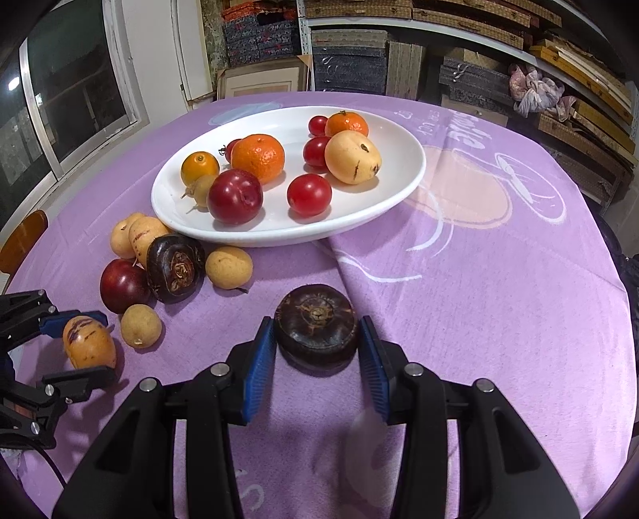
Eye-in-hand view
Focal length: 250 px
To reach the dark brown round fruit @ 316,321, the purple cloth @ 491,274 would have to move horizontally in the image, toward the left.
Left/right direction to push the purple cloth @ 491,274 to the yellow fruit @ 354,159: left.
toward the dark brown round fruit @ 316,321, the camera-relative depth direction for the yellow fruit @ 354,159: closer
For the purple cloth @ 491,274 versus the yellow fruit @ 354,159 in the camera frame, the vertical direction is down.
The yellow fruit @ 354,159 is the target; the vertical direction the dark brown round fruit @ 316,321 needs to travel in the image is up.
